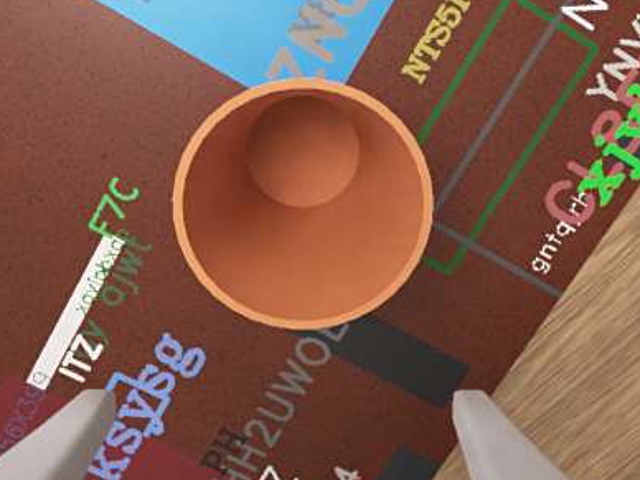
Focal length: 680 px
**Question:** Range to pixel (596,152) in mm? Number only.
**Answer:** 325

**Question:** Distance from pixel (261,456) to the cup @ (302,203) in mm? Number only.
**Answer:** 143

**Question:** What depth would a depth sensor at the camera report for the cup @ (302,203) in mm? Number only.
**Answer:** 325

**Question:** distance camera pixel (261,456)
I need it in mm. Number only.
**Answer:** 372

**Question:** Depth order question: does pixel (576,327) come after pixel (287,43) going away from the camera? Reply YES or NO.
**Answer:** YES

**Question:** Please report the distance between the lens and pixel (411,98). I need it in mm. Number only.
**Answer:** 315

